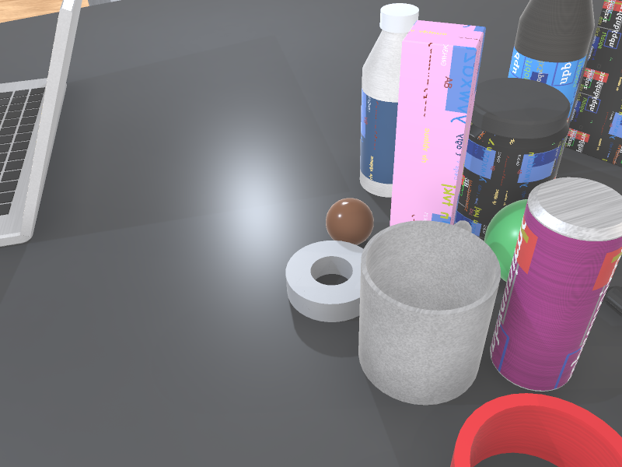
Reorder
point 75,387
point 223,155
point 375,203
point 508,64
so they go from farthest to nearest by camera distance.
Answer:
point 508,64, point 223,155, point 375,203, point 75,387

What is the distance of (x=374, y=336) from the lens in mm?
352

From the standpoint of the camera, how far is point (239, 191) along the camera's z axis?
1.819 ft

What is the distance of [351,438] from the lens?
1.153 ft

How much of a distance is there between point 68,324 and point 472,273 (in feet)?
0.960

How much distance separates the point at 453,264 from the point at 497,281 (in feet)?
0.184

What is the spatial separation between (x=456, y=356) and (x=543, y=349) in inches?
2.04

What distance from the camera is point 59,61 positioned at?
0.416 m

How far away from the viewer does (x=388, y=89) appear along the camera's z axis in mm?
471

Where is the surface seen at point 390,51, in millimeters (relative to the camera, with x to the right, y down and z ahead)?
(63, -144, 462)

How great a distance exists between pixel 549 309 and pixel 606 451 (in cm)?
7.6

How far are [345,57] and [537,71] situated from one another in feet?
1.123

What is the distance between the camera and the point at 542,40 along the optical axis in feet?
1.560

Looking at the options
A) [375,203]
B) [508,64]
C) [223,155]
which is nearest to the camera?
[375,203]

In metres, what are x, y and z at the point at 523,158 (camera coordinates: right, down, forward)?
(0.156, -0.055, 0.427)

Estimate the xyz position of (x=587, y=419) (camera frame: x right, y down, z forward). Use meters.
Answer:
(0.144, 0.097, 0.302)

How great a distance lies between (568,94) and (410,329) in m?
0.300

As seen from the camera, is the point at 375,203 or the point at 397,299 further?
the point at 375,203

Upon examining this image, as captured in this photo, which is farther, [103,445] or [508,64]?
[508,64]

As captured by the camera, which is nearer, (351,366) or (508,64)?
(351,366)

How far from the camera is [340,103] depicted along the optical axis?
2.243 feet

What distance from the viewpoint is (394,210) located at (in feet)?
1.406

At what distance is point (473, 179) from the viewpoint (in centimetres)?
45.7
